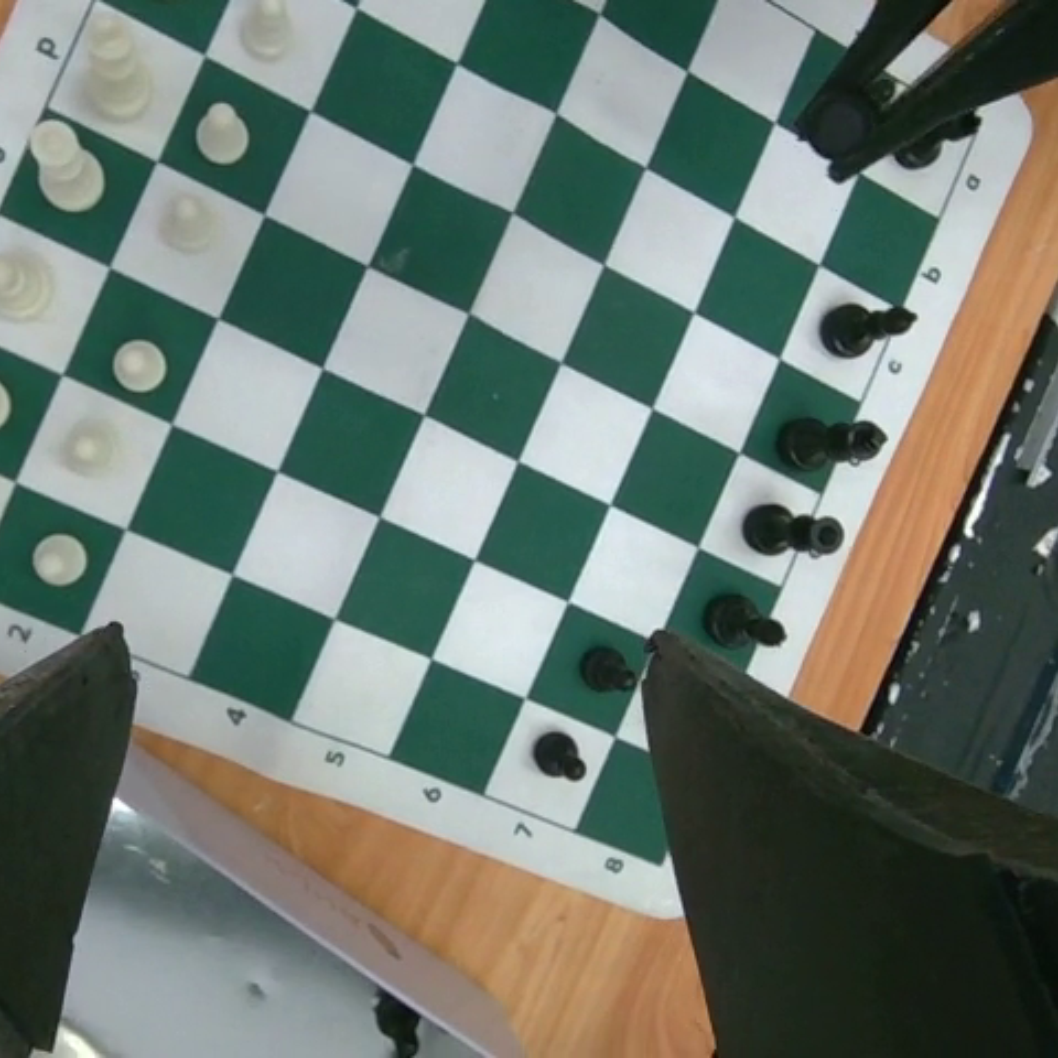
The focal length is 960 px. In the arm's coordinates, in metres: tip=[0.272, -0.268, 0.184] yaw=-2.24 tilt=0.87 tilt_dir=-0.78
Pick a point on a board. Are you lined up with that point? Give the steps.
Board: at (486, 329)
Where the gripper would land if it went straight down: (318, 574)
Gap right in the picture ≈ 0.056 m
Gap up in the picture ≈ 0.082 m
Picture right, in the arm's axes = (cos(yaw), sin(yaw)) = (cos(-2.24), sin(-2.24)) = (-0.620, -0.784)
Picture up, in the arm's axes = (-sin(yaw), cos(yaw)) = (0.784, -0.620)
Move = gap right * picture right + gap up * picture up = 0.056 * (-0.620, -0.784) + 0.082 * (0.784, -0.620) = (0.030, -0.095) m
Target = tip + move = (0.272, -0.268) + (0.030, -0.095) = (0.302, -0.363) m
Length of the move = sqrt(0.030^2 + (-0.095)^2) = 0.100 m
Lined up (within 0.02 m)? 0.100 >= 0.02, so no
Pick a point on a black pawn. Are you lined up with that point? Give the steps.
Black pawn: at (856, 325)
Where the gripper would land if it went straight down: (318, 574)
Gap right in the picture ≈ 0.188 m
Gap up in the picture ≈ 0.088 m
Picture right, in the arm's axes = (cos(yaw), sin(yaw)) = (cos(-2.24), sin(-2.24)) = (-0.620, -0.784)
Picture up, in the arm's axes = (-sin(yaw), cos(yaw)) = (0.784, -0.620)
Move = gap right * picture right + gap up * picture up = 0.188 * (-0.620, -0.784) + 0.088 * (0.784, -0.620) = (-0.048, -0.202) m
Target = tip + move = (0.272, -0.268) + (-0.048, -0.202) = (0.224, -0.470) m
Length of the move = sqrt((-0.048)^2 + (-0.202)^2) = 0.208 m
Lined up (within 0.02 m)? 0.208 >= 0.02, so no
